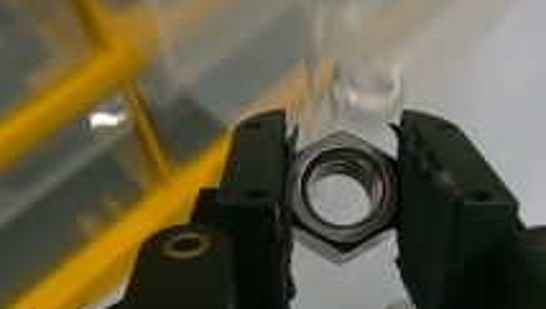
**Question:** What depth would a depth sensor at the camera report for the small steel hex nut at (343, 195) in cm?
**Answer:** Somewhere near 30.0 centimetres.

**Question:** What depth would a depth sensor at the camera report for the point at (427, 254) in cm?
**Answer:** Somewhere near 8.4 centimetres.

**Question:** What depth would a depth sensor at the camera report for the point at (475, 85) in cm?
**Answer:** Somewhere near 33.6 centimetres.

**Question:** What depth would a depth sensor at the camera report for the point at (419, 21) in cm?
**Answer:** Somewhere near 11.0 centimetres.

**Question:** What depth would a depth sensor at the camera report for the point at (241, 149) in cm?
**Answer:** Somewhere near 9.3 centimetres.

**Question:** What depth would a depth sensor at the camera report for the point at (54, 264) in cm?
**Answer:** Somewhere near 25.6 centimetres.

